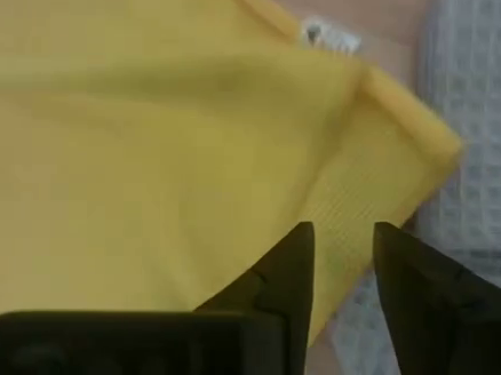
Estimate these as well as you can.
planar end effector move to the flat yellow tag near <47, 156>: Flat yellow tag not found.
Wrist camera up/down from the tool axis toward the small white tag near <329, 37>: Up.
